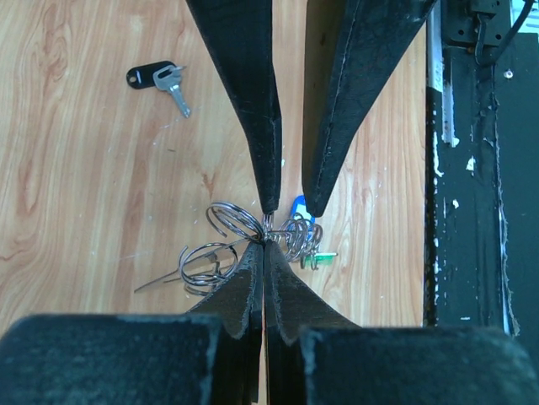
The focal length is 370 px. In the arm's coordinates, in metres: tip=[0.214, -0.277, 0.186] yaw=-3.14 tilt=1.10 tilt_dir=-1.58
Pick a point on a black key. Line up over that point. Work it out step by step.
Black key: pixel (141, 80)
Where the gripper would land: (260, 267)
Gap right in the picture ≈ -0.116 m
Gap up in the picture ≈ 0.173 m
Picture right, in the arm's axes = (cos(yaw), sin(yaw)) = (cos(-3.14), sin(-3.14)) = (-1.000, -0.002)
Picture up, in the arm's axes = (-sin(yaw), cos(yaw)) = (0.002, -1.000)
Move = gap right × picture right + gap up × picture up = -0.116 × (-1.000, -0.002) + 0.173 × (0.002, -1.000) = (0.116, -0.173) m
New position = tip + move = (0.214, -0.277) + (0.116, -0.173) = (0.330, -0.450) m
Distance to move = √(0.116² + (-0.173)²) = 0.208 m
Already lined up (within 0.02 m)? 0.208 ≥ 0.02, so no
